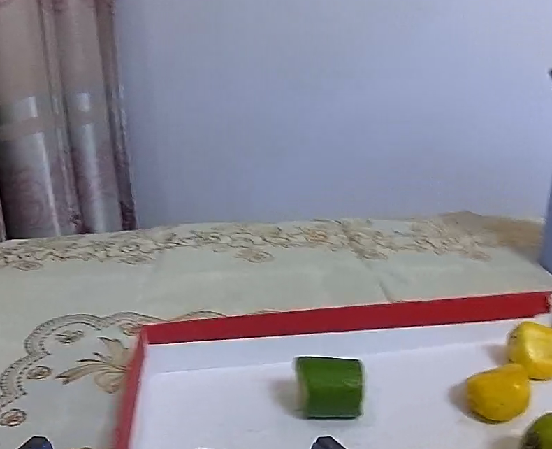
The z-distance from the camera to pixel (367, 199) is 1.27 metres.
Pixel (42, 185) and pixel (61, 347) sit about 0.61 metres from each other.
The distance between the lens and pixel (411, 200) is 1.25 metres.
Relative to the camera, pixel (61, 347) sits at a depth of 0.36 metres.
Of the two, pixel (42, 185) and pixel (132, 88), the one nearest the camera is pixel (42, 185).
